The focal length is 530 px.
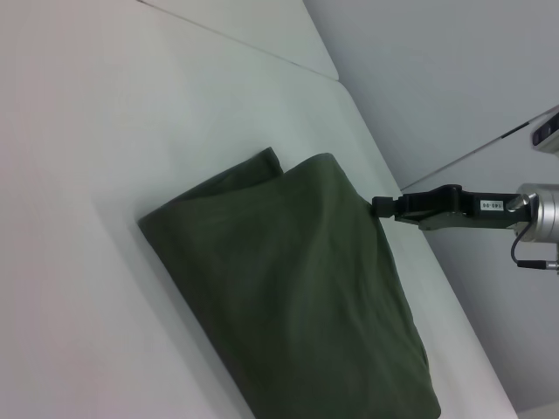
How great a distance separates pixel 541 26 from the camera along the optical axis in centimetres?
74.4

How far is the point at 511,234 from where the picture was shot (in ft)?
2.58

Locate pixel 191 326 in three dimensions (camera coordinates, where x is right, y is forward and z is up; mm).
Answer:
(-50, 323, -69)

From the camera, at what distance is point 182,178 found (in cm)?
38.9

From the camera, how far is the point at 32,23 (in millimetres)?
341

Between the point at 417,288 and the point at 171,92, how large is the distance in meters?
0.41

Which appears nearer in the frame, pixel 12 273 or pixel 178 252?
pixel 12 273

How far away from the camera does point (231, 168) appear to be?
17.49 inches

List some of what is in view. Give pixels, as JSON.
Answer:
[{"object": "shirt", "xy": [288, 279]}]

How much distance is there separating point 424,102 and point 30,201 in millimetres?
679

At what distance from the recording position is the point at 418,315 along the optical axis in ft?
2.09

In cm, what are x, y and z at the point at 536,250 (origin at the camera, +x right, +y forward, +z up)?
(37.8, 77.3, -5.4)

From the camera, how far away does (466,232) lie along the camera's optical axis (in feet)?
2.67

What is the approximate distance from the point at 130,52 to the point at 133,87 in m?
0.04

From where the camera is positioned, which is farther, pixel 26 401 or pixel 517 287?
pixel 517 287

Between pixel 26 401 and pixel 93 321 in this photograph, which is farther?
pixel 93 321

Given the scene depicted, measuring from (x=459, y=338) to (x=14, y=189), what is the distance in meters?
0.62

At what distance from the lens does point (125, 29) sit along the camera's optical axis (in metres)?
0.42
